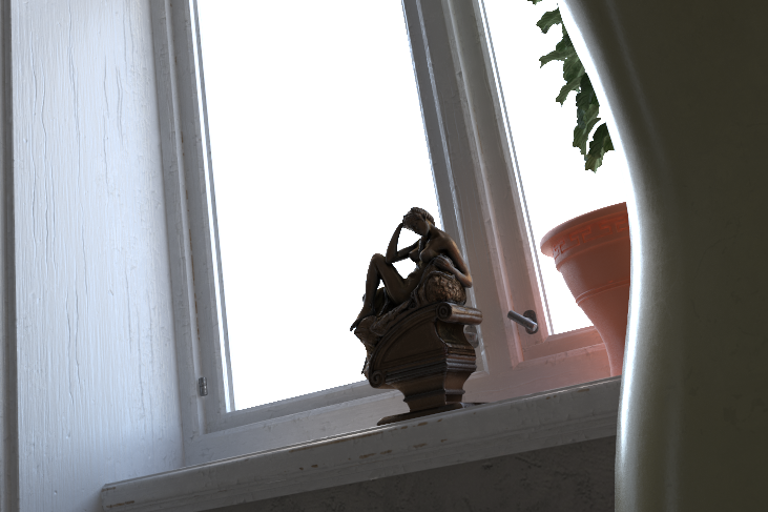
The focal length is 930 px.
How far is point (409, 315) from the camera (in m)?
1.403
